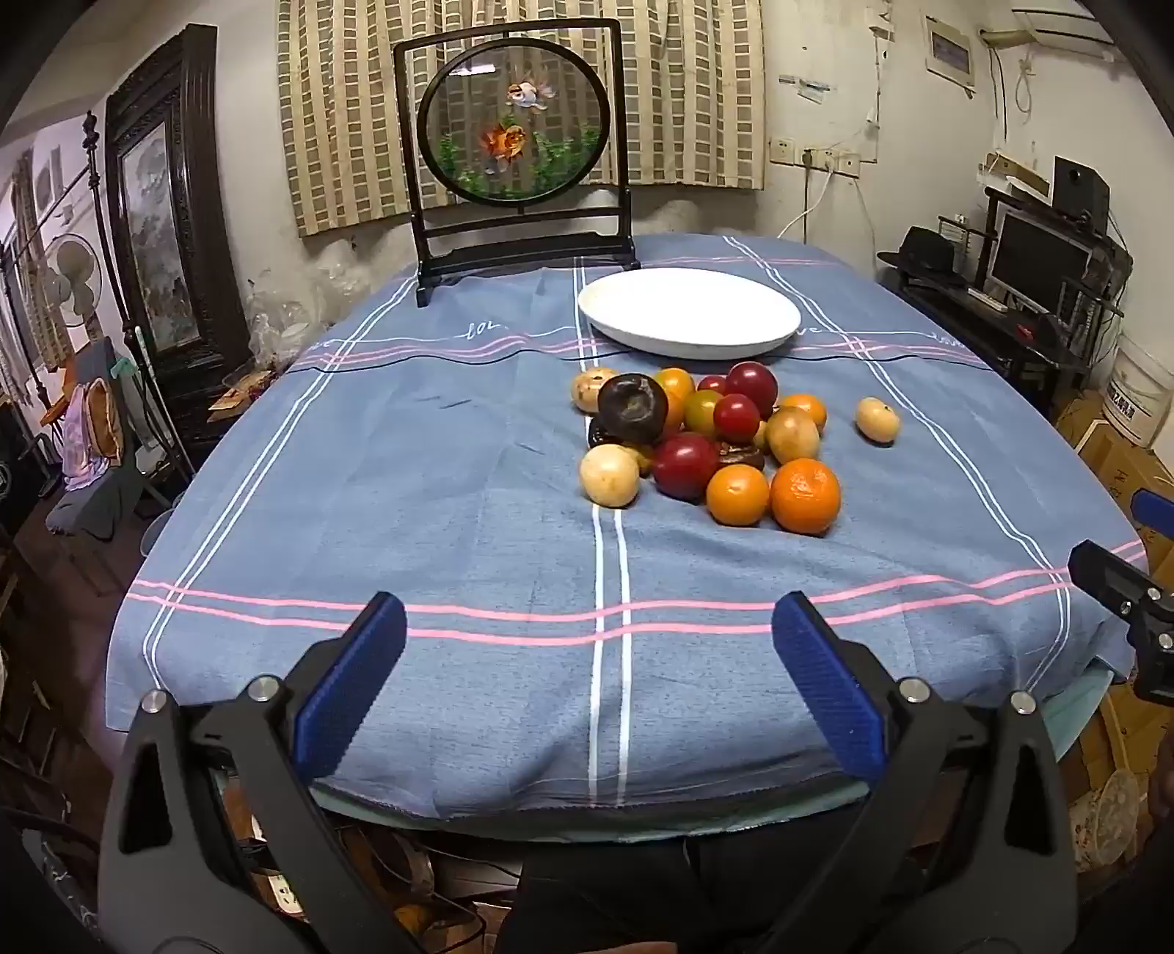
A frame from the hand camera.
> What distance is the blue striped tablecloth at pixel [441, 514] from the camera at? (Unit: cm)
About 28.2 cm.
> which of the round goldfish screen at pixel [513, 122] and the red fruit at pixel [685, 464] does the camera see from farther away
The round goldfish screen.
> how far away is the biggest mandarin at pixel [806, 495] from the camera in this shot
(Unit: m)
About 0.239 m.
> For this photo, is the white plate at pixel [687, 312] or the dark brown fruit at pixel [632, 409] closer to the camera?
The dark brown fruit.
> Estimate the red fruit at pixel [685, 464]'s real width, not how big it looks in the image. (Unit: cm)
About 3.7 cm.
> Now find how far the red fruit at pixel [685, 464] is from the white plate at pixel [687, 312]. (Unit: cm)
About 32.1 cm.
